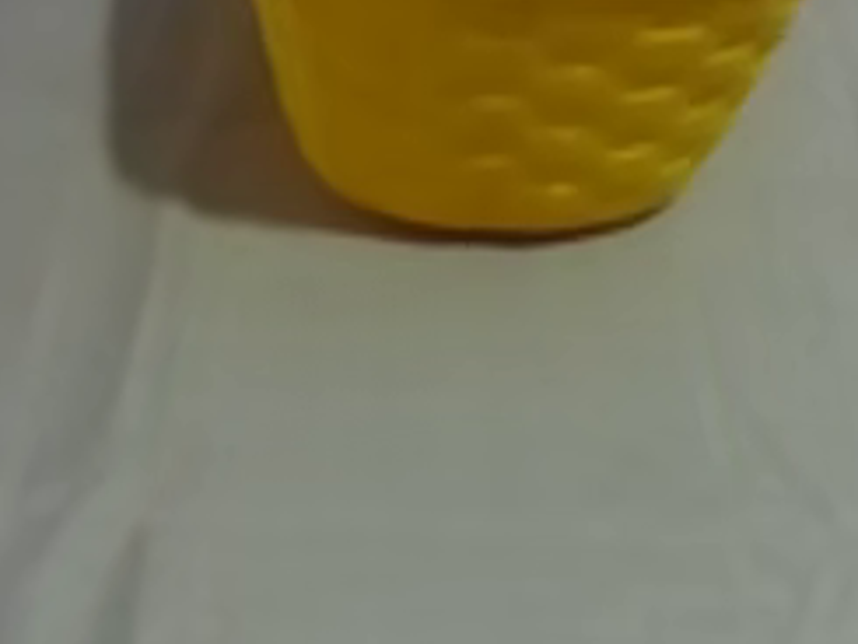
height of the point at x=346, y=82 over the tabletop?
2.4 inches
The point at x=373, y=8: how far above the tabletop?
3.6 inches
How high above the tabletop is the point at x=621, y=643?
0.0 inches
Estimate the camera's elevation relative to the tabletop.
11.2 inches
